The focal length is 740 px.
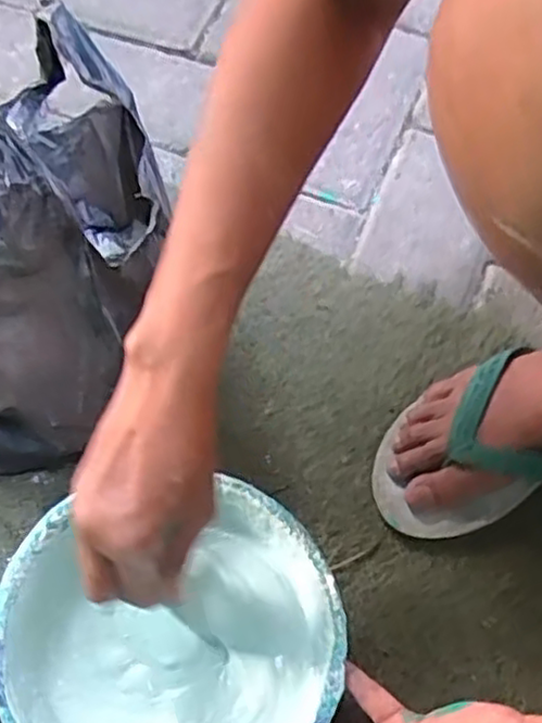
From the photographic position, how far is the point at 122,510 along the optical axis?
0.337 m

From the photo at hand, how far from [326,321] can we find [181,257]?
24.0 centimetres

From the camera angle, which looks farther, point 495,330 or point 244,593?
point 495,330

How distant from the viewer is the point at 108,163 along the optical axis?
0.543 metres

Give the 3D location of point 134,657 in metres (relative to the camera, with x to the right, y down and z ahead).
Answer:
(-0.085, 0.184, 0.432)

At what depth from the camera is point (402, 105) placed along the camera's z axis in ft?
2.308

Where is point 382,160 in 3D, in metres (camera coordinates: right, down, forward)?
(0.093, -0.167, 0.689)

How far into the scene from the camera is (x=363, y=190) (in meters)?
0.671

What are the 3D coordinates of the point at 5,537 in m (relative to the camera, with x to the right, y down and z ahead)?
(-0.184, 0.122, 0.489)

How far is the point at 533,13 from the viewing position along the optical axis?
19.8cm

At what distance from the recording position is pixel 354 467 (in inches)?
21.18

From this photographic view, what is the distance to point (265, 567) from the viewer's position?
0.442 metres

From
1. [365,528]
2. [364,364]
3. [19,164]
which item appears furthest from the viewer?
[364,364]

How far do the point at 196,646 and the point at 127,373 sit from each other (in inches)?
7.11

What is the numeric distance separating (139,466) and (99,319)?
127mm

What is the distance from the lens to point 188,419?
35.6 cm

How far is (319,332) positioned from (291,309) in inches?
1.21

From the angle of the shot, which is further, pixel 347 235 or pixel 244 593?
pixel 347 235

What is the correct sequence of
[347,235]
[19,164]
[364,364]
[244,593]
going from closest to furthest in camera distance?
1. [19,164]
2. [244,593]
3. [364,364]
4. [347,235]

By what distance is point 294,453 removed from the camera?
539mm

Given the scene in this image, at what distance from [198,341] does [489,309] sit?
33.3 cm

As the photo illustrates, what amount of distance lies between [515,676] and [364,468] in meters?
0.170
